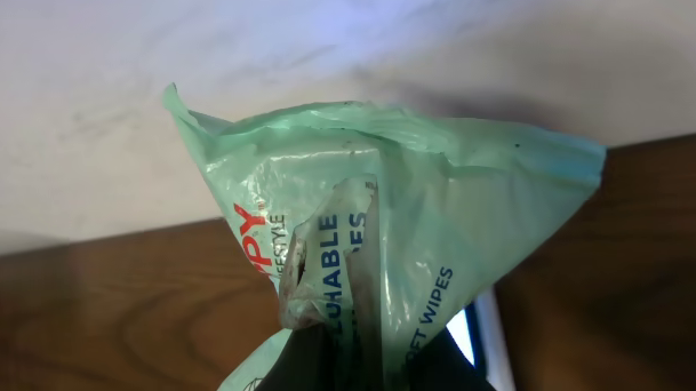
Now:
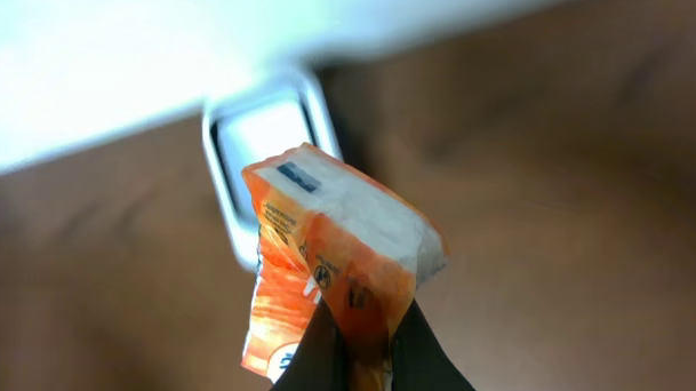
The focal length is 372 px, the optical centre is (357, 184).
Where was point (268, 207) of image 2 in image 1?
moved
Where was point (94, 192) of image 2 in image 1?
[165, 282]
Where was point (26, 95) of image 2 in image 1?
[133, 175]
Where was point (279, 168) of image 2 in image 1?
moved
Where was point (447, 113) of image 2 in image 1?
[620, 260]
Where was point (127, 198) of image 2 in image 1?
[199, 296]
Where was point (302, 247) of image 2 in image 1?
moved
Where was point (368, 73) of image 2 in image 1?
hidden
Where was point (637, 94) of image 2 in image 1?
out of view
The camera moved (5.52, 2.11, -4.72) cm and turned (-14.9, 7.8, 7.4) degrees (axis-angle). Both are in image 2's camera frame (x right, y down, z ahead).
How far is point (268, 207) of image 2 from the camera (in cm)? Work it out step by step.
Match in image 1: it moved, so can't triangulate
Depth ≈ 9.1 cm
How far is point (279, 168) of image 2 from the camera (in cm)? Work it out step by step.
Match in image 1: it moved, so can't triangulate
Depth ≈ 9.7 cm
